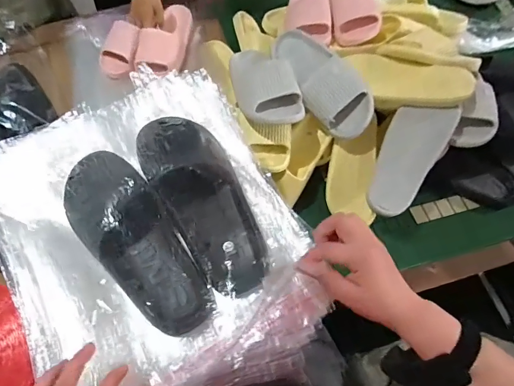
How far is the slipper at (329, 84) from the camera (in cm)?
74.3
